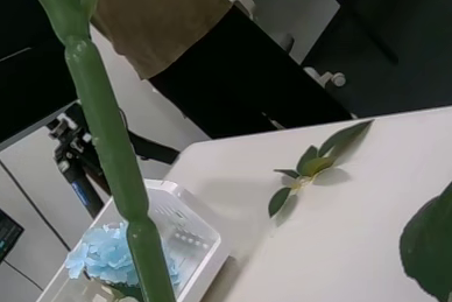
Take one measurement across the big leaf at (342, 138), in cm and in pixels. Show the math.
Actual span ~ 5.8 cm
Endpoints: (324, 155), (360, 122)
Span in pixels = sqrt((360 - 324)**2 + (155 - 122)**2) = 49 px
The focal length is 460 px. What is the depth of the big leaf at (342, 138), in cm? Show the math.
Distance from the camera = focal length * actual span / span in pixels = 460 * 5.8 / 49 = 54.4 cm
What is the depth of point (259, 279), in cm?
50.8
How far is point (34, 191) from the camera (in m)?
2.200
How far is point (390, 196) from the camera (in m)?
0.432
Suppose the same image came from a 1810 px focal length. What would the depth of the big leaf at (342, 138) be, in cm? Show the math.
Distance from the camera = focal length * actual span / span in pixels = 1810 * 5.8 / 49 = 214.2 cm
